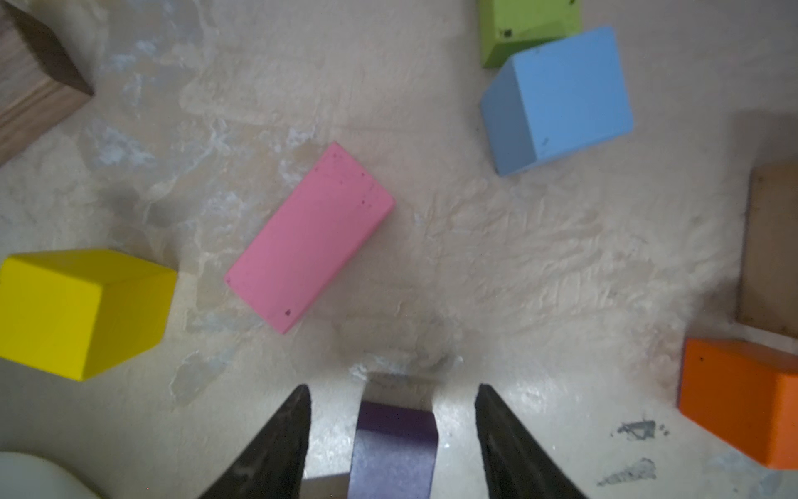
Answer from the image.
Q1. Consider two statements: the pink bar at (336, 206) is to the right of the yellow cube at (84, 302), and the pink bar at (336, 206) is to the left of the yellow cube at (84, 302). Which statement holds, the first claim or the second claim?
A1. the first claim

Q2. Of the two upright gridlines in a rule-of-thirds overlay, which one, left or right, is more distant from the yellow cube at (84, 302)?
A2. right

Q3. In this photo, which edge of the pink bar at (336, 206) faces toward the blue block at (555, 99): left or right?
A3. right

